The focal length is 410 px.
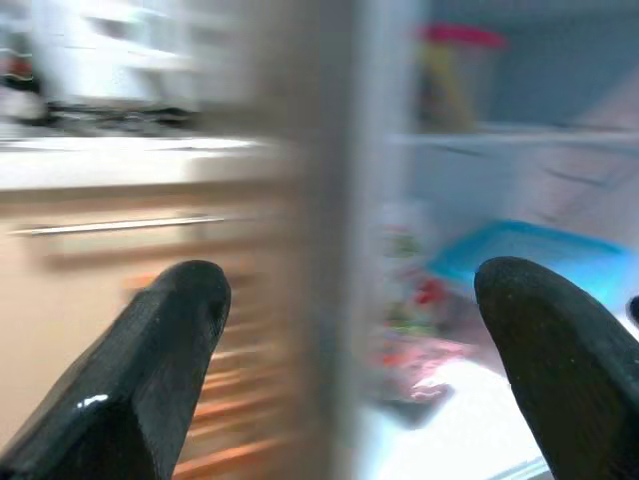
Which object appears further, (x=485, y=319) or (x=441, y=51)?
(x=441, y=51)

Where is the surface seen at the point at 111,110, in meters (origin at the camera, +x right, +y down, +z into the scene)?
(-0.425, -0.258, 0.799)

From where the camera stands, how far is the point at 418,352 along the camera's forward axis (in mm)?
285

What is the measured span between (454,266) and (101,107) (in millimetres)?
764

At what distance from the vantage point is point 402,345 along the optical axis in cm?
29.4

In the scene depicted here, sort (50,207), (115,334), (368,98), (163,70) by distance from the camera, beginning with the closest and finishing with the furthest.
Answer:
(115,334) → (368,98) → (50,207) → (163,70)

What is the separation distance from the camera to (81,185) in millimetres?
476

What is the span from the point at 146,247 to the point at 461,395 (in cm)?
42.4

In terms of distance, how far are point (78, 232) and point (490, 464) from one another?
49.8cm

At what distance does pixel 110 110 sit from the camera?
0.798 meters

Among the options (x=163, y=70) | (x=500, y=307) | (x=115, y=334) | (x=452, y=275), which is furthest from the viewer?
(x=163, y=70)

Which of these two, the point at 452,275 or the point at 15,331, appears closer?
the point at 452,275

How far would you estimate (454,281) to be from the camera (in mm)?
313

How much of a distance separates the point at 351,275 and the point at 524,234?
11.88 inches

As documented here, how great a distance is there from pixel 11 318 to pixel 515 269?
602 mm

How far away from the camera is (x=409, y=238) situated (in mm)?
345

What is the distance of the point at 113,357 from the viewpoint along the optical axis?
0.060m

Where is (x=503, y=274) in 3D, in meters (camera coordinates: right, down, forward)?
(0.040, 0.008, 0.091)

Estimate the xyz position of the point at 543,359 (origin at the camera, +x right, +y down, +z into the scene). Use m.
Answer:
(0.040, 0.022, 0.074)

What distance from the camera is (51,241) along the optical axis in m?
0.488

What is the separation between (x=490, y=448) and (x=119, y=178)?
1.550 feet

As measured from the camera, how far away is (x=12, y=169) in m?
0.453
